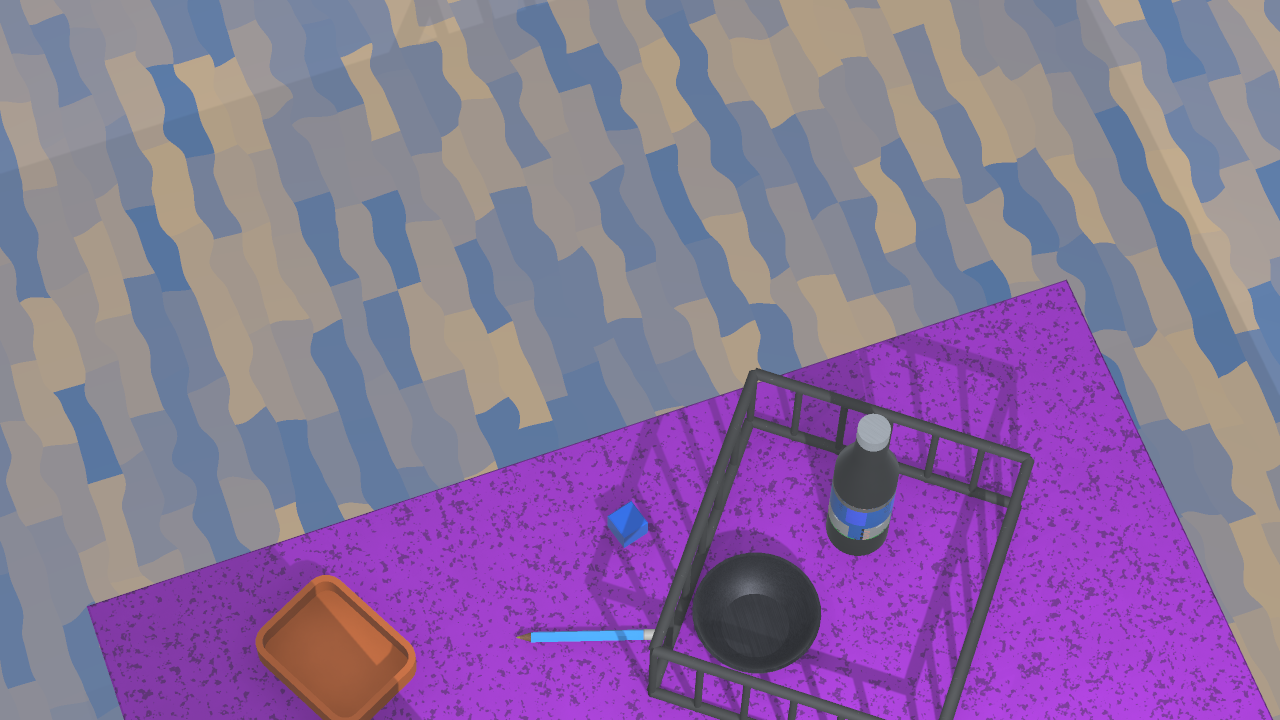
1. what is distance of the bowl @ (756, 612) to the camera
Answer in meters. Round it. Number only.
3.4
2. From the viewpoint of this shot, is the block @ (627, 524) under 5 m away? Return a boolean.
true
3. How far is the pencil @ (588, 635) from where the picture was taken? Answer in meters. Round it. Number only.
3.4
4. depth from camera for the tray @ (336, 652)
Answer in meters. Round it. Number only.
3.4
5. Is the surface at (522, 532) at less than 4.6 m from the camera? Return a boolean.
true
